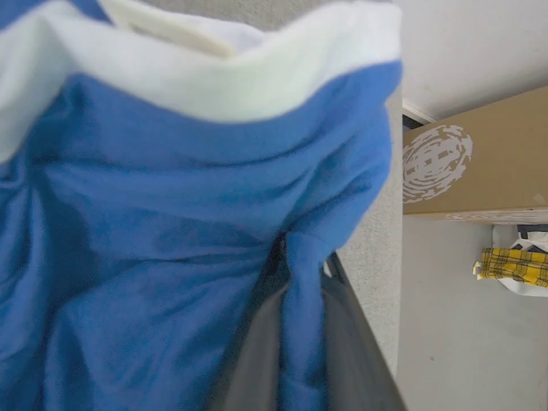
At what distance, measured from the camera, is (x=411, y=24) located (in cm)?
46.1

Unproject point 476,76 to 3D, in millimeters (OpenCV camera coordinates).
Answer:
(432, -279, 553)

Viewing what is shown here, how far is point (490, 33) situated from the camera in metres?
0.451

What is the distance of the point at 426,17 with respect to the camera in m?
0.446

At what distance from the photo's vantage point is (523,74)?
524 millimetres

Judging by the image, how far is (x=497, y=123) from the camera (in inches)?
19.55

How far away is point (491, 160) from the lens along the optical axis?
0.495 meters

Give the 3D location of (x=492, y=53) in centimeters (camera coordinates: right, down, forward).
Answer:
(41.8, -29.4, 48.8)

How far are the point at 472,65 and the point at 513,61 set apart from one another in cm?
7.4

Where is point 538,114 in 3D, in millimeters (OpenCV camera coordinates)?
(462, -161, 437)

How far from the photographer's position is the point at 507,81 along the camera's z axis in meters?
0.548

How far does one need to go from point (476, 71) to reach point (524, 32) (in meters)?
0.112

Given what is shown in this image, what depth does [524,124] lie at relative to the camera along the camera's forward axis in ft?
1.485

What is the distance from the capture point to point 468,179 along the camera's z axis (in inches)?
20.88

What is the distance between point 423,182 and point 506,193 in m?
0.161
